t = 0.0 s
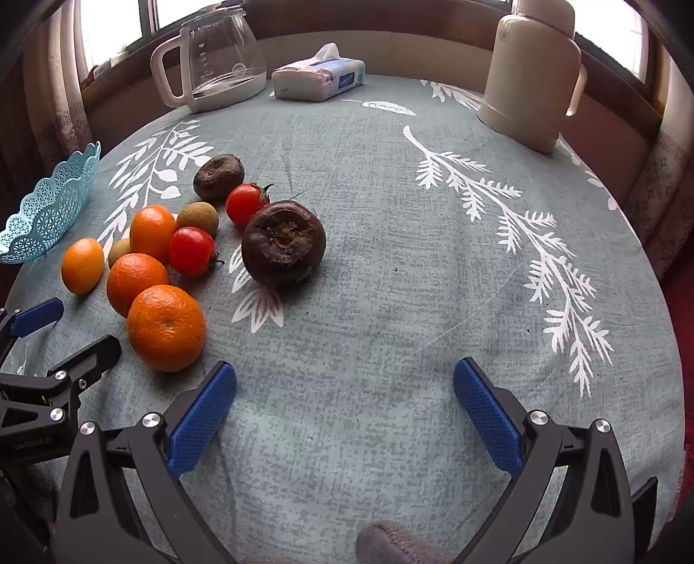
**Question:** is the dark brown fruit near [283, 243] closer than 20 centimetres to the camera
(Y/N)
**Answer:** Y

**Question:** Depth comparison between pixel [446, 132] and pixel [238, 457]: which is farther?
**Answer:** Pixel [446, 132] lies farther out.

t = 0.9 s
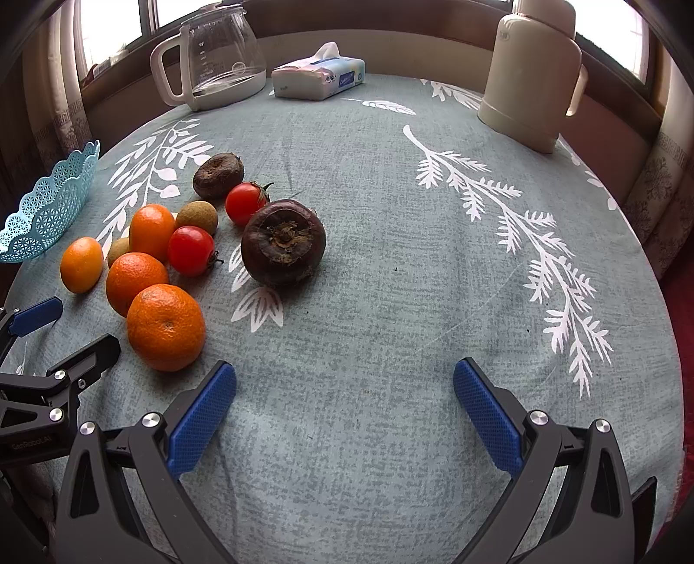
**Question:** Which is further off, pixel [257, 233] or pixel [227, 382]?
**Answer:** That's pixel [257, 233].

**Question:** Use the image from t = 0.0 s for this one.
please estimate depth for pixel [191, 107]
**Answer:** I'd estimate 33.3 centimetres.

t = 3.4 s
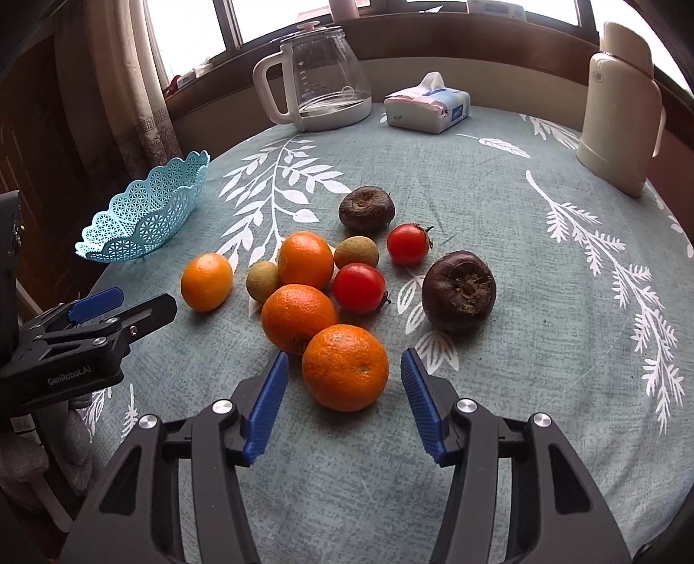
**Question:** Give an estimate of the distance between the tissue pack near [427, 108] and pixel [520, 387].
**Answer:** Looks like 35.1 centimetres.

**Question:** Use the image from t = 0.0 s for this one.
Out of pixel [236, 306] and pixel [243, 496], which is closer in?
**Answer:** Pixel [243, 496].

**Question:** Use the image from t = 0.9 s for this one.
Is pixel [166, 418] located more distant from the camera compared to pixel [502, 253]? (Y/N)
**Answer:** N

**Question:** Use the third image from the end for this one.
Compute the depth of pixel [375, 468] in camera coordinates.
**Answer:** Roughly 8.6 centimetres from the viewpoint.

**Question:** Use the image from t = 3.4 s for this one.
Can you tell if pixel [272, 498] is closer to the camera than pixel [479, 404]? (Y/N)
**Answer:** N

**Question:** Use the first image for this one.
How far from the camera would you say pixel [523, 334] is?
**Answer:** Around 11.6 centimetres.

